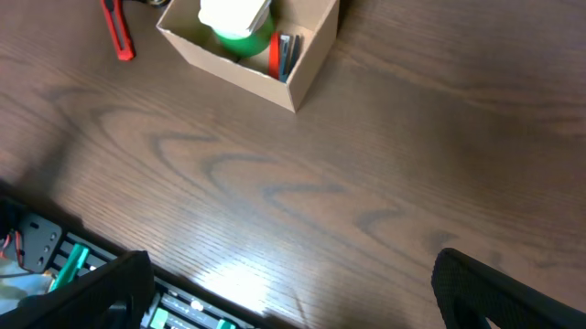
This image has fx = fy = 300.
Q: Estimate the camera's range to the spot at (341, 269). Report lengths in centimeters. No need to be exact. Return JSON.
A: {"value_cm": 39}
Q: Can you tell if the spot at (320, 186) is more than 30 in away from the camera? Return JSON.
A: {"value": false}
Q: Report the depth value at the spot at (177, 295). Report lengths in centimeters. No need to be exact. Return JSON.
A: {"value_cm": 39}
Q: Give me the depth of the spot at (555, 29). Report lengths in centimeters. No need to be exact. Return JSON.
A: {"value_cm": 42}
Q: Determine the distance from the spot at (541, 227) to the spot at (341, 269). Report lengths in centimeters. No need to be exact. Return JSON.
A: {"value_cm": 26}
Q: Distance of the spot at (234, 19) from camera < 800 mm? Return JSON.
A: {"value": true}
